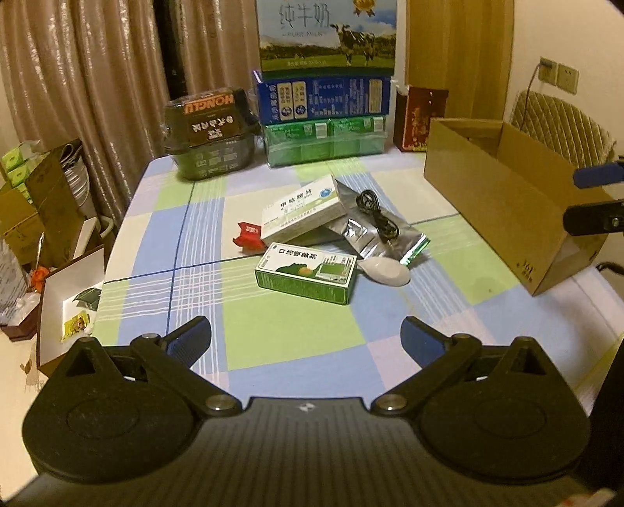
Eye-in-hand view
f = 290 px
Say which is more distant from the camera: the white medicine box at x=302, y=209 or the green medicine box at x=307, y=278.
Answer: The white medicine box.
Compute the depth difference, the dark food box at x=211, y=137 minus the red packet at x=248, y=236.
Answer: Around 4.6 in.
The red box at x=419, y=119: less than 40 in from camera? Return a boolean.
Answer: True
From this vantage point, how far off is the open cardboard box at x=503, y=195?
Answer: Around 13.3 in.
